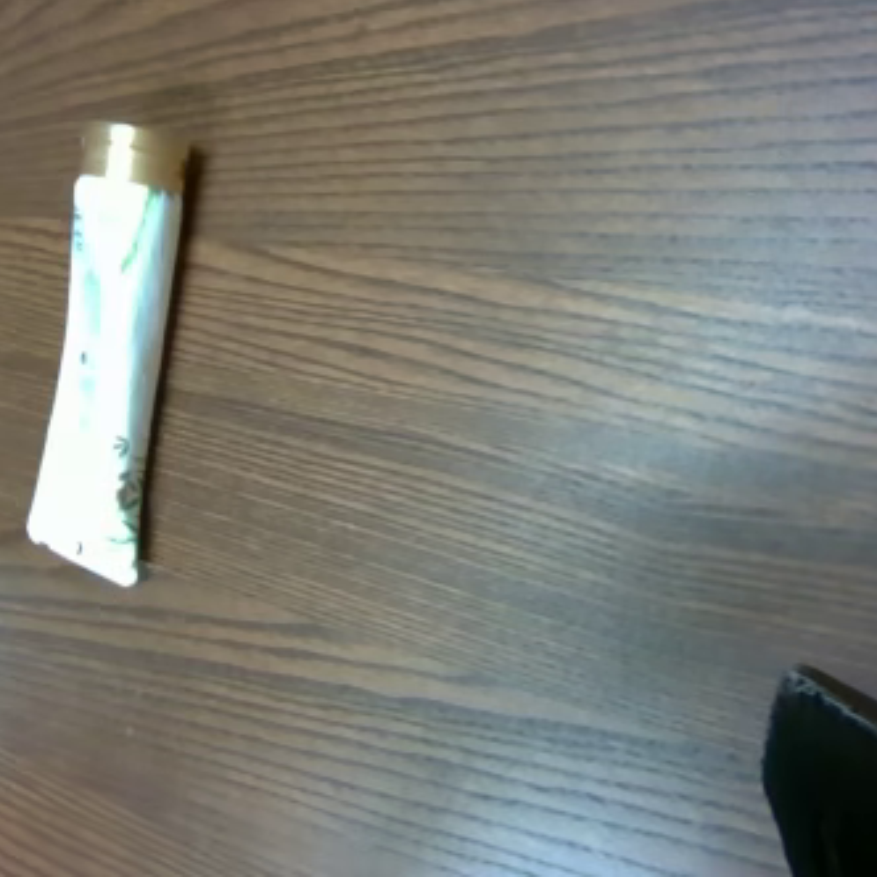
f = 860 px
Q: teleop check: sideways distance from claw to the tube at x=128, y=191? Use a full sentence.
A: The lateral offset of the tube at x=128, y=191 from the gripper fingertips is 10.0 centimeters to the left.
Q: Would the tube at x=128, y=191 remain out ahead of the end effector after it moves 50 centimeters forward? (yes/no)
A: No.
